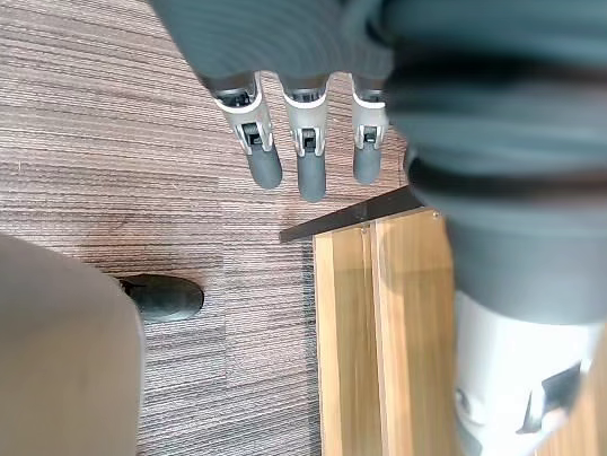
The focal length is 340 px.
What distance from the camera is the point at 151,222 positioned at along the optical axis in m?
0.54

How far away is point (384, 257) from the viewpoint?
1.208ft

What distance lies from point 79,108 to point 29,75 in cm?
6.9

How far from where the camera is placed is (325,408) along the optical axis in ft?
1.70

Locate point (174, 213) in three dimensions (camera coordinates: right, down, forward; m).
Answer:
(-0.200, -0.022, 0.550)

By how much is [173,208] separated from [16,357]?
0.45 metres

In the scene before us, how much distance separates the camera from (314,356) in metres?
0.62

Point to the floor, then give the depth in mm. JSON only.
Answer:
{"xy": [91, 97], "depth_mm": 522}

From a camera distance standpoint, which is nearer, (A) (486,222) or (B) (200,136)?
(A) (486,222)

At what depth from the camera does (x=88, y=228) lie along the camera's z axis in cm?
50.6

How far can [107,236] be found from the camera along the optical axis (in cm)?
51.3

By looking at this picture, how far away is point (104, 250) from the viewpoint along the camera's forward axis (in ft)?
1.68

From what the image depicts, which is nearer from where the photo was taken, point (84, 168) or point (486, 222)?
point (486, 222)

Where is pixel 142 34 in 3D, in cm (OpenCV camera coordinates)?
(-24.4, -29.6, 55.4)

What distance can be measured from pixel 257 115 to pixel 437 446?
367mm

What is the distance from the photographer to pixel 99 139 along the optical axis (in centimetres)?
52.1

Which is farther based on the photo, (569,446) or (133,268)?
(133,268)

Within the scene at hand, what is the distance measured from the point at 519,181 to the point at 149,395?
588mm
